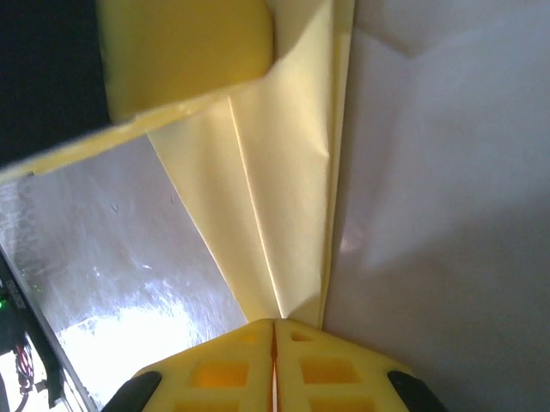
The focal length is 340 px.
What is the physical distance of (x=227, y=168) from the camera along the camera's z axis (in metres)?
0.10

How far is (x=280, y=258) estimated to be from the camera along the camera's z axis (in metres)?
0.09

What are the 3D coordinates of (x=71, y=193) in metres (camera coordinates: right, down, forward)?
(-0.112, -0.009, 0.184)

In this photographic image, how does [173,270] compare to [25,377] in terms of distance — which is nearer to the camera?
[173,270]

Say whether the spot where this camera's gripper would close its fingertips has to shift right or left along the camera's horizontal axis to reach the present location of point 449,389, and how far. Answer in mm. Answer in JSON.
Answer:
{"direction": "right", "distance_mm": 34}

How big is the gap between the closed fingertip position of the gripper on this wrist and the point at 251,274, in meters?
0.02

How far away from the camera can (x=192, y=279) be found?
12.0 centimetres

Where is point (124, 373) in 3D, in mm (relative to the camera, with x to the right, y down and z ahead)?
(-85, 92, 187)

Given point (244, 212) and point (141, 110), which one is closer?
point (141, 110)

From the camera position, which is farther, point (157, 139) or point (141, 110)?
point (157, 139)

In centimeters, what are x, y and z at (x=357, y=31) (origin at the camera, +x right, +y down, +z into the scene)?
(1.6, -3.4, 6.4)

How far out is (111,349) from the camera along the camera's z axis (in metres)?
0.19

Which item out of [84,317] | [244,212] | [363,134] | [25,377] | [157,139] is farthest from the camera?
[25,377]

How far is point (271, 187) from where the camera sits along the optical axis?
85 millimetres

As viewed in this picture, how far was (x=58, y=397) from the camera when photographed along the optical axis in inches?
12.23

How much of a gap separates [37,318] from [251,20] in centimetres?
36.2

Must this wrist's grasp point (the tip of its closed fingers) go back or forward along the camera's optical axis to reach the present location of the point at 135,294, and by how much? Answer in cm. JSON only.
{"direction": "forward", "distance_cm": 6.2}

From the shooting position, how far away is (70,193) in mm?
185

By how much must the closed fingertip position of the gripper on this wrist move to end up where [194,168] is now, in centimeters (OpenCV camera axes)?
(-2.6, -4.8, 1.2)

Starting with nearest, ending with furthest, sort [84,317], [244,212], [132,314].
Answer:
[244,212]
[132,314]
[84,317]

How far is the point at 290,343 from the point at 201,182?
0.181 ft

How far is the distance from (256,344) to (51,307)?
264 millimetres

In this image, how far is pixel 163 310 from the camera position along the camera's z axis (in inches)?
5.49

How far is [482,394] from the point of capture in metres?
0.06

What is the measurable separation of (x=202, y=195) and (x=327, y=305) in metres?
0.05

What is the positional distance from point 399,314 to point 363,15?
59mm
